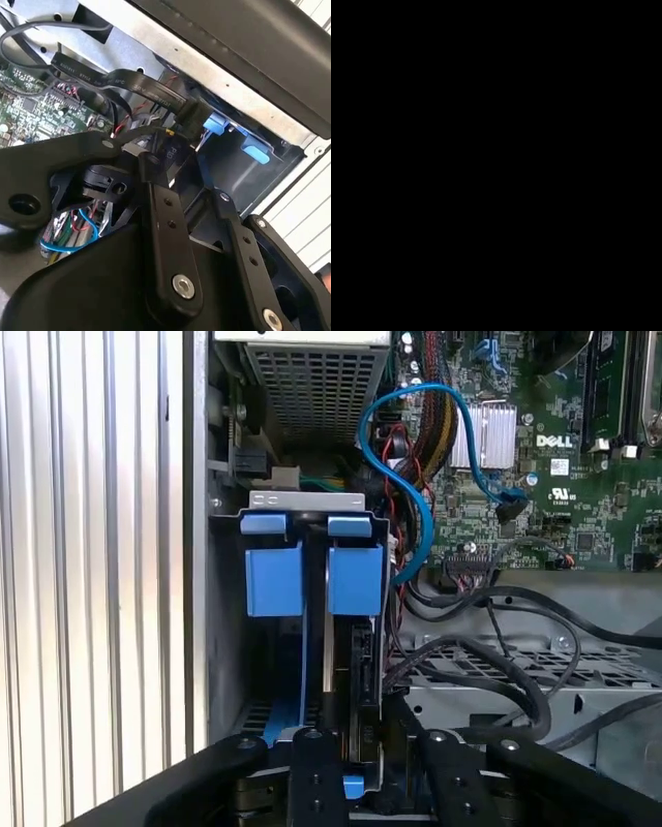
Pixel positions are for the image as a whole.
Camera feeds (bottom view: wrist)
Depth-wise, of the spot at <442, 454> and the case wall at <197, 537>, the nearer is the case wall at <197, 537>.
Of the spot at <215, 609> and the spot at <104, 647>, the one sitting further away is the spot at <104, 647>.
The camera is separated from the spot at <20, 808> by 312 millimeters.
The camera sees the spot at <116, 567> at a depth of 306 millimeters.
Out of the spot at <317, 549> and the spot at <510, 375>, closest to the camera is the spot at <317, 549>.
Measured point to point, the spot at <104, 647> and the spot at <215, 609> are 198 millimeters apart.
Straight-line distance, the case wall at <197, 537> to the spot at <442, 454>: 149 millimeters.
